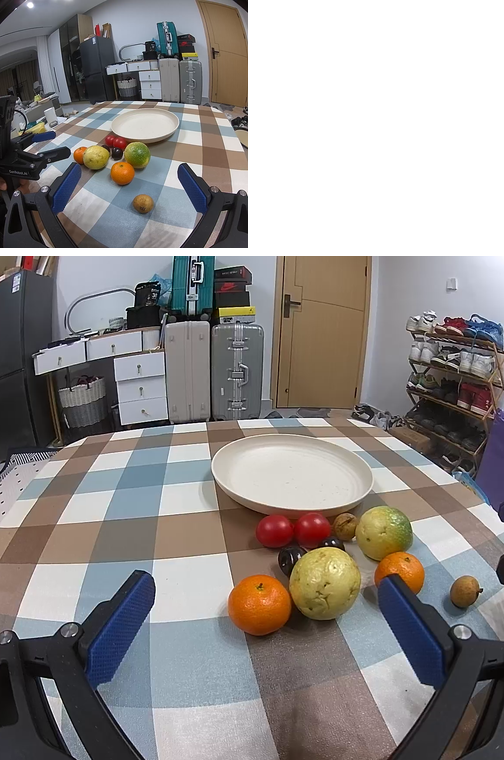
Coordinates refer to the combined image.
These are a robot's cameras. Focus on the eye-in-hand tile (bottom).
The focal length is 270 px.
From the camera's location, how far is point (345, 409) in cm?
245.5

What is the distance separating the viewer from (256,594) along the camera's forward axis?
15.8 centimetres

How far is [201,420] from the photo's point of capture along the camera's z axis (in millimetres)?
1781

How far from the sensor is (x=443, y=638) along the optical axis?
0.200ft

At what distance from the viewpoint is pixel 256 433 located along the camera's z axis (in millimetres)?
478

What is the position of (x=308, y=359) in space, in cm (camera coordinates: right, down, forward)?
(49.8, -133.3, 210.5)

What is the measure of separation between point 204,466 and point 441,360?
1605mm

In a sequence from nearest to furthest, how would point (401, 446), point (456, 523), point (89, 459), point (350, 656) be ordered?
point (350, 656) → point (456, 523) → point (89, 459) → point (401, 446)

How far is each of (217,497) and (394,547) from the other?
19.5cm

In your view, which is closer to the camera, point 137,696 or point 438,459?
point 137,696

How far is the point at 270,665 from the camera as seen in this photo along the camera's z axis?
0.15 m

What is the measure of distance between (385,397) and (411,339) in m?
0.63

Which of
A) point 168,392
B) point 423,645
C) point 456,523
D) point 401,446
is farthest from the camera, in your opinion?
point 168,392

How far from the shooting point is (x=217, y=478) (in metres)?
0.28

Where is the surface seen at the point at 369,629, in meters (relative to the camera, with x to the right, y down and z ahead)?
(0.083, 0.089, 0.166)

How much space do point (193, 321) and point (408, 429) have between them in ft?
5.25

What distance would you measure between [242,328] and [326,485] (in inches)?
62.33

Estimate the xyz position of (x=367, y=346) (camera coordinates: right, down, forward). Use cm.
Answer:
(111.3, -156.3, 209.1)

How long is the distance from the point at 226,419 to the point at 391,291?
75.27 inches

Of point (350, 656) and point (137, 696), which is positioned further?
point (350, 656)

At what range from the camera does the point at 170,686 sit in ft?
0.44

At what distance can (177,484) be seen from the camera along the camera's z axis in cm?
32.9

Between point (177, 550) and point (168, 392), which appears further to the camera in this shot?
point (168, 392)
